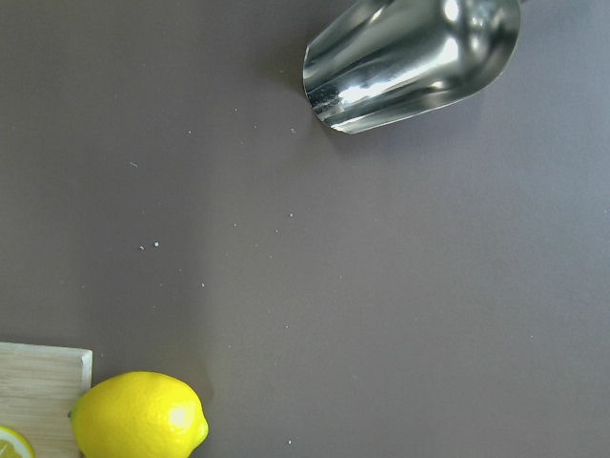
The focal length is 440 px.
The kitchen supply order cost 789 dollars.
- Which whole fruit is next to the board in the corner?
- A whole lemon
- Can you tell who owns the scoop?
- No, I can't tell from the photo
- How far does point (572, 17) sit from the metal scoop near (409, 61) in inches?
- 5.7 inches
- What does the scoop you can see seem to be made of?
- Shiny metal
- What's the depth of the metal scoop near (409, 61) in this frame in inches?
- 12.2 inches
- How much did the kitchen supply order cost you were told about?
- The kitchen supply order cost 789 dollars.
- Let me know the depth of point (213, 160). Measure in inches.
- 13.0 inches
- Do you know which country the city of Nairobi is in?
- Kenya
